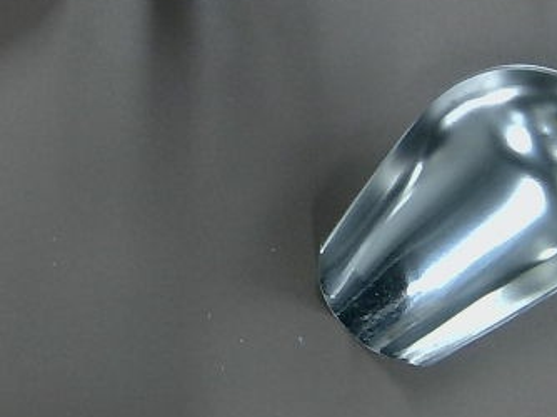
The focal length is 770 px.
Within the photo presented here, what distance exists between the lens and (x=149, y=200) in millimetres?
374

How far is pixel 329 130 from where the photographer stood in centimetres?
38.6

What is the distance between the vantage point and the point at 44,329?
362mm

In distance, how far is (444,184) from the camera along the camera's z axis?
1.188 feet

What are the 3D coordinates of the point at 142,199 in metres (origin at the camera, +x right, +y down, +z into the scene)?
(-0.066, -0.004, 0.374)

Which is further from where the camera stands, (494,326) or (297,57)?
(297,57)

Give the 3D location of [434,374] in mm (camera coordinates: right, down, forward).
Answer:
(71, 75, 372)

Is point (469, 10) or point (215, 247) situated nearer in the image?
point (215, 247)

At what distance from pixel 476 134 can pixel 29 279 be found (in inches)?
8.67

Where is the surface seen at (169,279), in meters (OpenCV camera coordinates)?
(-0.052, 0.034, 0.369)

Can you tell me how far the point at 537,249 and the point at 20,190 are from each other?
0.243 meters

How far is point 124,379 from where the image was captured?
1.185ft

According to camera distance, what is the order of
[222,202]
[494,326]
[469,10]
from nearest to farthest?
[494,326]
[222,202]
[469,10]

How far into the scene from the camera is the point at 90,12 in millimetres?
386

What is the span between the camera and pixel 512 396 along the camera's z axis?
373mm

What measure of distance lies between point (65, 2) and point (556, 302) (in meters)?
0.283

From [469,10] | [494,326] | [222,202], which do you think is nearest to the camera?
[494,326]

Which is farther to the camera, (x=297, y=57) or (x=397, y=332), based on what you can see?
(x=297, y=57)

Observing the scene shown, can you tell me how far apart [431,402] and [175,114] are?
181mm

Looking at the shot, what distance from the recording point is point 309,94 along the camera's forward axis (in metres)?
0.388

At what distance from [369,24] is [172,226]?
0.474 feet

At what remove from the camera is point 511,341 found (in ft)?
1.237

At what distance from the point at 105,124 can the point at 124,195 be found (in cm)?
3.8
